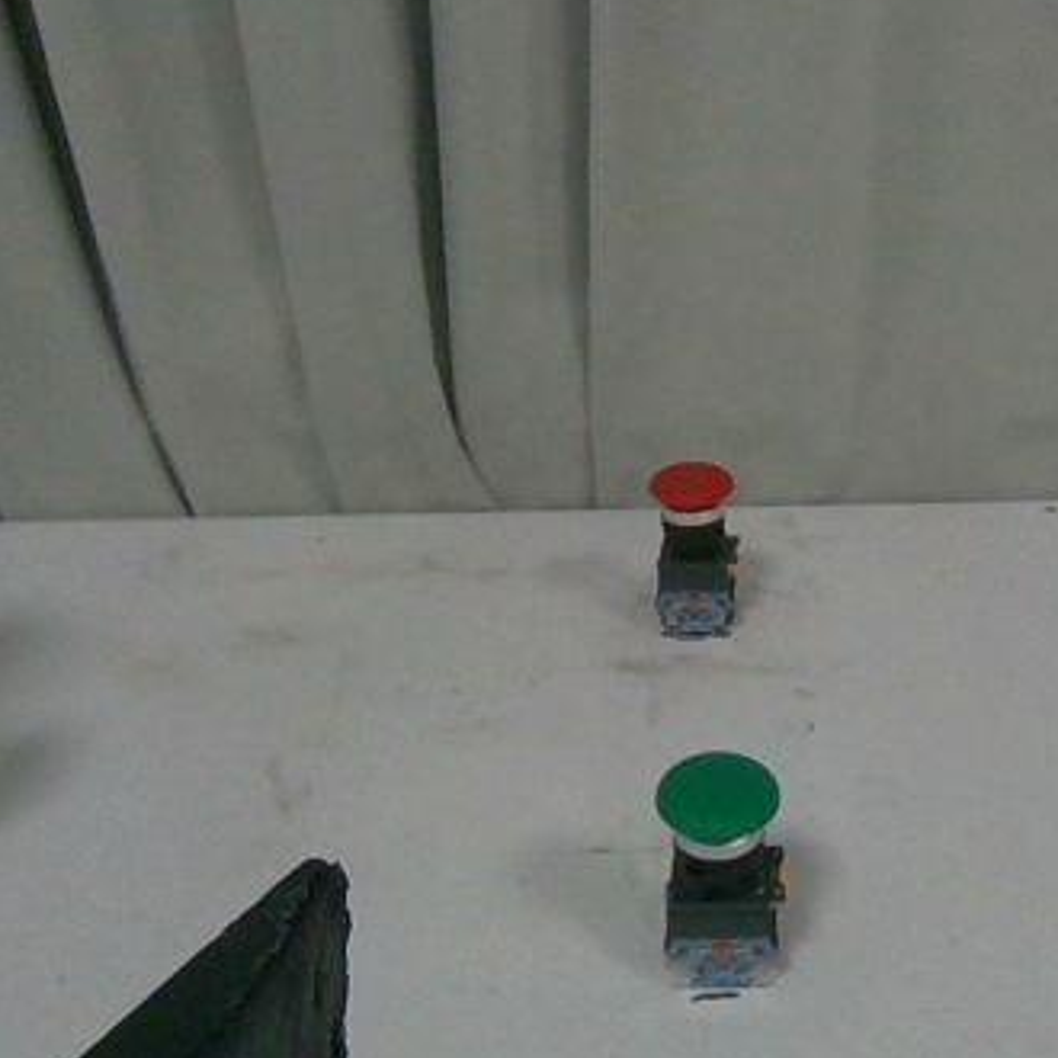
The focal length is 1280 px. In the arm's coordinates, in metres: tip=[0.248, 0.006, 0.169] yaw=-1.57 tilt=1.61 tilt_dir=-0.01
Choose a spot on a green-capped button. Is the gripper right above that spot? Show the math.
Green-capped button: pixel (716, 796)
Spot straight below the gripper: below the image
Offset right in the image ≈ -0.011 m
Offset up in the image ≈ 0.238 m
Image right, in the arm's axes = (cos(yaw), sin(yaw)) = (cos(-1.57), sin(-1.57)) = (0.001, -1.000)
Image up, in the arm's axes = (-sin(yaw), cos(yaw)) = (1.000, 0.001)
Move = offset right × image right + offset up × image up = -0.011 × (0.001, -1.000) + 0.238 × (1.000, 0.001) = (0.238, 0.011) m
Target = tip + move = (0.248, 0.006) + (0.238, 0.011) = (0.486, 0.017) m
Length of the move = √(0.238² + 0.011²) = 0.238 m
Lined up (within 0.02 m)? 0.238 ≥ 0.02, so no
